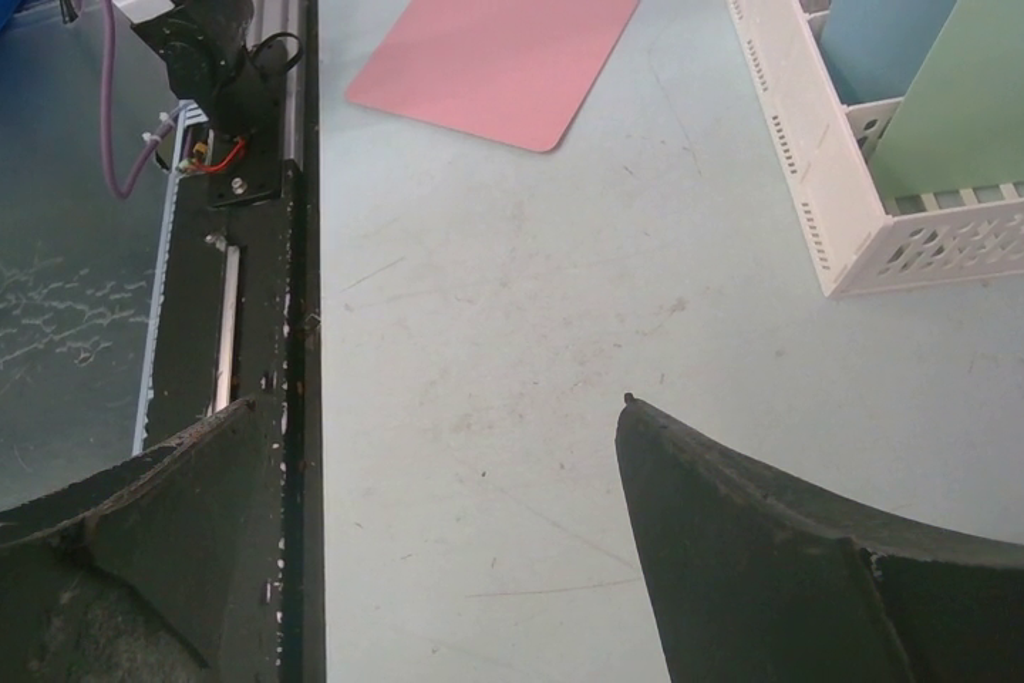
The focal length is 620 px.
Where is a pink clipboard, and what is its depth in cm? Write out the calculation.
Location: (484, 64)
Opposite edges: (357, 76), (596, 76)
Size in pixels = 596 - 357 = 239 px
Actual size ≈ 22.6 cm
Depth = focal length * actual size / size in pixels = 620 * 22.6 / 239 = 58.6 cm
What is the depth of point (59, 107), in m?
0.674
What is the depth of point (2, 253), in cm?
59.8
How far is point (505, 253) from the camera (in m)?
0.477
